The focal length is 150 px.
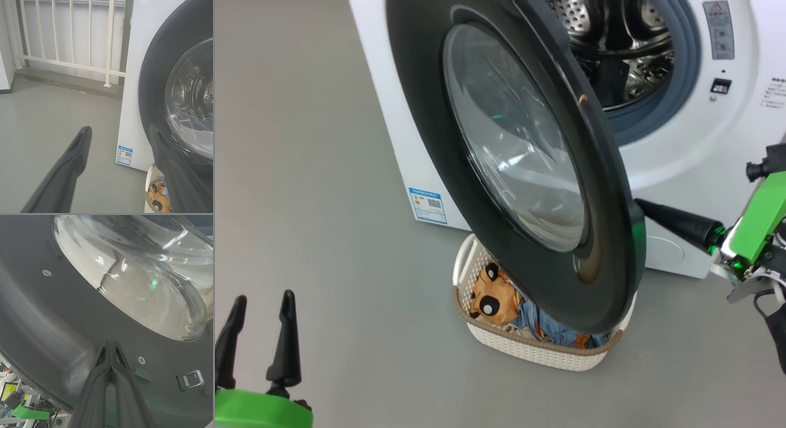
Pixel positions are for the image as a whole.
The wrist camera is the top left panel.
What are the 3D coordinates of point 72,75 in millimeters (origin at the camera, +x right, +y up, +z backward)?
(-371, 336, -1646)

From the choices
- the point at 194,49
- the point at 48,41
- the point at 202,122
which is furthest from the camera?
the point at 48,41

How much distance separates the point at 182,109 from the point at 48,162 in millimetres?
637

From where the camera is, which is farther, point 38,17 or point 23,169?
point 38,17

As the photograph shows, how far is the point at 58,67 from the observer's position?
166.0cm

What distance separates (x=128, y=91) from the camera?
524 millimetres

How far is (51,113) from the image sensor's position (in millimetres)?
1119

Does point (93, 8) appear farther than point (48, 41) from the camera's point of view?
No

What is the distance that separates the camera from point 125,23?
1.145 meters

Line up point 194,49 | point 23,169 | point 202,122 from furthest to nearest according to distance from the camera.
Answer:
1. point 23,169
2. point 202,122
3. point 194,49

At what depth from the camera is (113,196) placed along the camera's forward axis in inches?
23.20

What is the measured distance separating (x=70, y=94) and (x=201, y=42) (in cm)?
122.9

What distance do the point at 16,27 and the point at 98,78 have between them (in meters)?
0.966

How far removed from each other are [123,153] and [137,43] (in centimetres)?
45.4

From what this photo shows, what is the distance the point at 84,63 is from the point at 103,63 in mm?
198

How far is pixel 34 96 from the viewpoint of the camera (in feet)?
4.439

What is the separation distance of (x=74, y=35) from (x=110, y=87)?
57.3cm

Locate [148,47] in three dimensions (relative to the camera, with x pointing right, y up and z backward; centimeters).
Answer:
(12.1, 17.3, -41.6)

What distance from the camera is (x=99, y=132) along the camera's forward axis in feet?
3.108

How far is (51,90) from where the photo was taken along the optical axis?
4.868ft

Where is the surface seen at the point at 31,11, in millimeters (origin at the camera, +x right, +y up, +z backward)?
(-711, 893, -1416)

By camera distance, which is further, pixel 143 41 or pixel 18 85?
pixel 18 85

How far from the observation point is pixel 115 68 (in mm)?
1378
